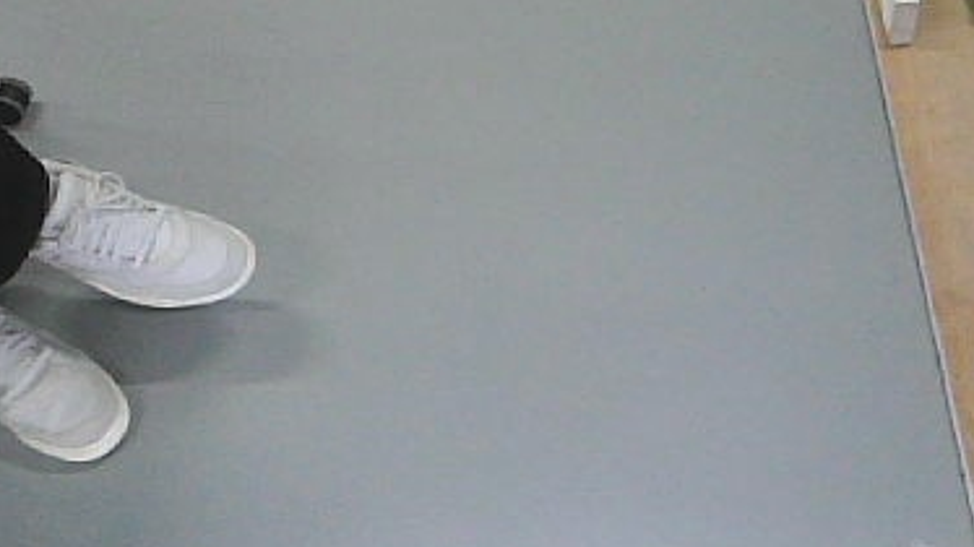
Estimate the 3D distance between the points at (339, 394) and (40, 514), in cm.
32.7
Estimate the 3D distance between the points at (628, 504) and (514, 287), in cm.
29.0
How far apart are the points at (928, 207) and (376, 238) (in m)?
0.668
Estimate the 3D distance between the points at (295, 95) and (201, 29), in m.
0.194
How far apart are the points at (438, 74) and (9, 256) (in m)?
0.629
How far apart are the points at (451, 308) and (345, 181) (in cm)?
23.4
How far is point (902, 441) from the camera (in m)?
1.389
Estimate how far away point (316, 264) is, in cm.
151.8
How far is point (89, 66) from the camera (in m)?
1.762
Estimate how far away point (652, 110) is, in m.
1.681
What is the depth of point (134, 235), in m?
1.339
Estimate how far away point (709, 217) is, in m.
1.570
